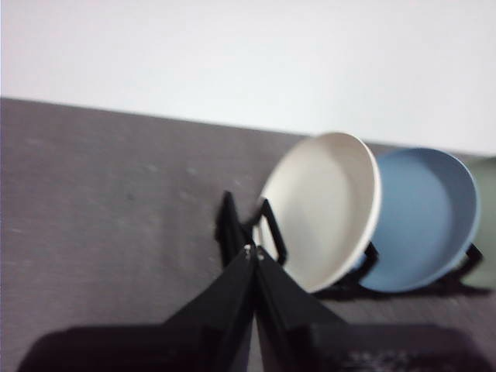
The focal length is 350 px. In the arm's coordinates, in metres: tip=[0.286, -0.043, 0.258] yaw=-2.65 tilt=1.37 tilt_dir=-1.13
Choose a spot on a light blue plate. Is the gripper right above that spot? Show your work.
Light blue plate: at (428, 224)
Spot straight below the gripper: below the picture
Error right in the picture ≈ 0.251 m
Error up in the picture ≈ 0.257 m
Picture right, in the arm's axes = (cos(yaw), sin(yaw)) = (cos(-2.65), sin(-2.65)) = (-0.882, -0.472)
Picture up, in the arm's axes = (-sin(yaw), cos(yaw)) = (0.472, -0.882)
Move = error right · picture right + error up · picture up = 0.251 · (-0.882, -0.472) + 0.257 · (0.472, -0.882) = (-0.100, -0.345) m
New position = tip + move = (0.286, -0.043) + (-0.100, -0.345) = (0.186, -0.388) m
Distance to move = √((-0.100)² + (-0.345)²) = 0.359 m
Lined up (within 0.02 m)? 0.359 ≥ 0.02, so no
